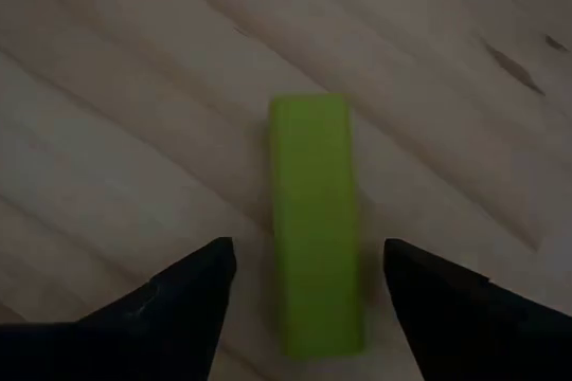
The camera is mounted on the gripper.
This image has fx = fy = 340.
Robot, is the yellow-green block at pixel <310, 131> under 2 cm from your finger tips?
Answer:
No
